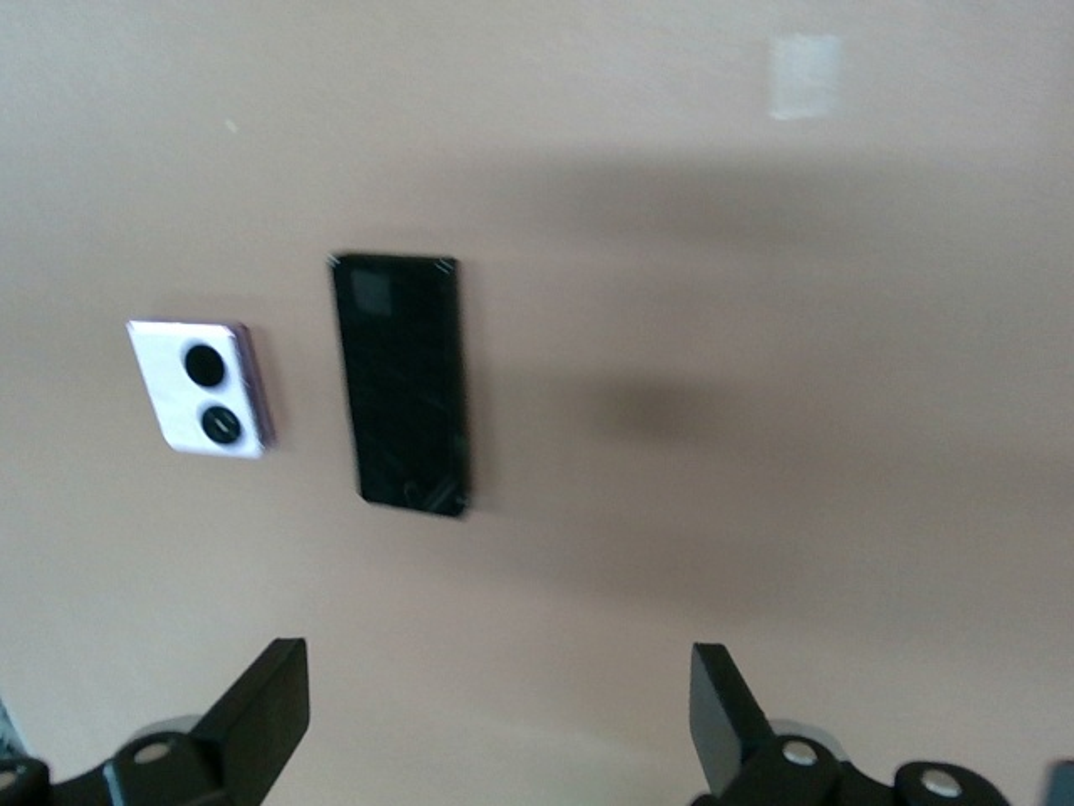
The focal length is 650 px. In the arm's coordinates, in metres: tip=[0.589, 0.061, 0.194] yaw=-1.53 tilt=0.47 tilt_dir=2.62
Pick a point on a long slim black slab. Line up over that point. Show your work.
Long slim black slab: at (400, 383)
Where the gripper would land: (620, 356)
Offset right in the picture ≈ -0.121 m
Offset up in the picture ≈ -0.022 m
Picture right, in the arm's axes = (cos(yaw), sin(yaw)) = (cos(-1.53), sin(-1.53)) = (0.041, -0.999)
Picture up, in the arm's axes = (-sin(yaw), cos(yaw)) = (0.999, 0.041)
Move = offset right * picture right + offset up * picture up = -0.121 * (0.041, -0.999) + (-0.022) * (0.999, 0.041) = (-0.027, 0.120) m
Goal = tip + move = (0.589, 0.061) + (-0.027, 0.120) = (0.562, 0.181) m
Length of the move = sqrt((-0.027)^2 + 0.120^2) = 0.123 m
Lined up before the move (within 0.02 m)? 0.123 >= 0.02, so no
